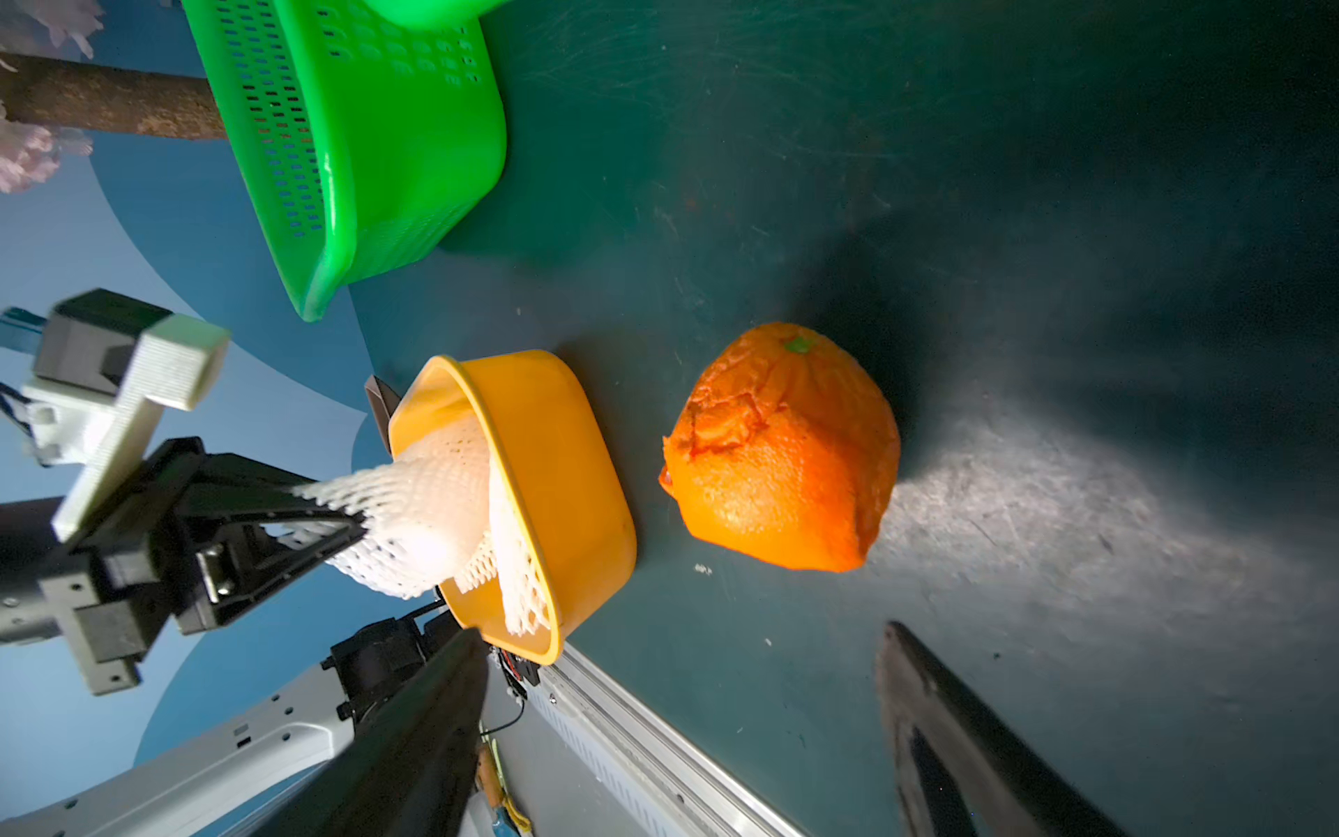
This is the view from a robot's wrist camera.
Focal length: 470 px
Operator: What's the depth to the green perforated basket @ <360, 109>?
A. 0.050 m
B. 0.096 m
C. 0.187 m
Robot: C.
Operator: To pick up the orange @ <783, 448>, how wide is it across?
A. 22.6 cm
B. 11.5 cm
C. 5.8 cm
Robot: C.
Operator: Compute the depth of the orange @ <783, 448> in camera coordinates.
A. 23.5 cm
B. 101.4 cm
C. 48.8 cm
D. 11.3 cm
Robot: D.
